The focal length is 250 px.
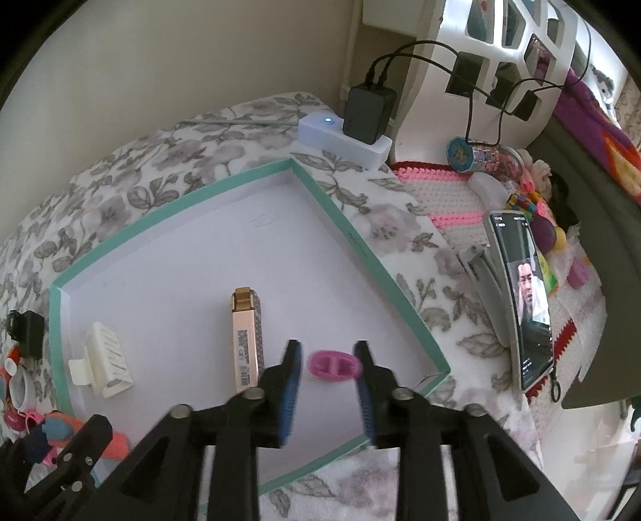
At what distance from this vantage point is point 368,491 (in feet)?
0.413

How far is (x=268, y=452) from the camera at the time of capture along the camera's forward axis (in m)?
0.134

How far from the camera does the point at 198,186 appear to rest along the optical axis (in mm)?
233

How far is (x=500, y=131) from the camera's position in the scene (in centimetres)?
28.2

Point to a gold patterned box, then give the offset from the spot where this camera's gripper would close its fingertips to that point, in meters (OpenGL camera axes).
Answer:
(246,341), offset (-0.050, 0.000, -0.017)

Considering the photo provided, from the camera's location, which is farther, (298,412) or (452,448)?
(298,412)

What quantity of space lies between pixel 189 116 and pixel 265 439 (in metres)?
0.510

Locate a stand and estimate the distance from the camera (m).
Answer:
(488, 292), 0.210 m

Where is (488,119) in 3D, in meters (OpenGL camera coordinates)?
(0.271, 0.270, -0.272)

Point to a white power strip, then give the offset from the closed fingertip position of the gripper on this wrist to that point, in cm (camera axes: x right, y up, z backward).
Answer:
(343, 139), offset (2.1, 20.3, -12.4)

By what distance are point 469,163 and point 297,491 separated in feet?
1.361

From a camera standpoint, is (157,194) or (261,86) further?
(261,86)

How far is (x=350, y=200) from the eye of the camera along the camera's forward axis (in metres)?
0.241

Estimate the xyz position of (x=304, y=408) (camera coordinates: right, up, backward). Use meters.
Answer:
(-0.014, -0.085, -0.150)

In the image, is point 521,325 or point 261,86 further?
point 261,86

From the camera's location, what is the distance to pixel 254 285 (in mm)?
186

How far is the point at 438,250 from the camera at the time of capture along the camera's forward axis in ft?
0.735

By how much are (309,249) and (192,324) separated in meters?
0.113

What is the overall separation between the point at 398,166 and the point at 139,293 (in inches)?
12.82

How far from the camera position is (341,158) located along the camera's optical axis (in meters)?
0.273
